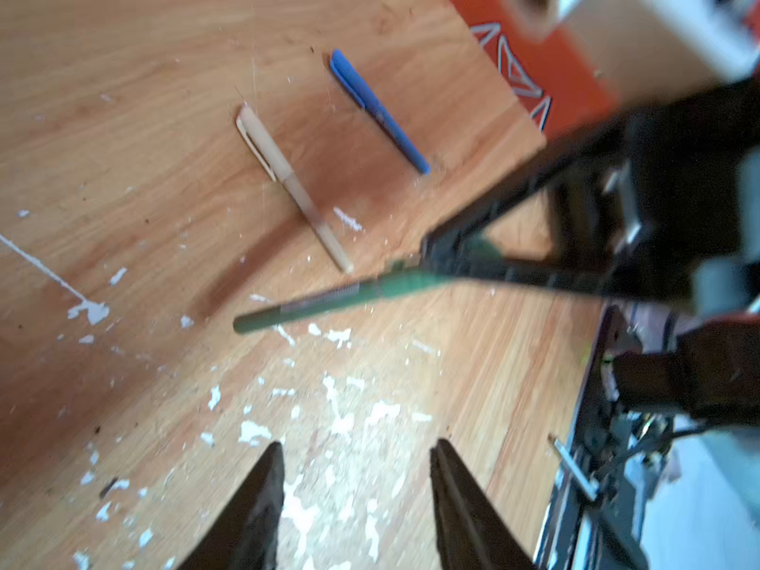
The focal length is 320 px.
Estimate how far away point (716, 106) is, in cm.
9.7
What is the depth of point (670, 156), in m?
0.105
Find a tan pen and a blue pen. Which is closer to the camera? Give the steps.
Tan pen: at (251, 129), depth ≈ 23.7 cm
Blue pen: at (344, 72), depth ≈ 30.0 cm
Depths: 23.7 < 30.0
Closer: tan pen
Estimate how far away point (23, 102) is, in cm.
18.2
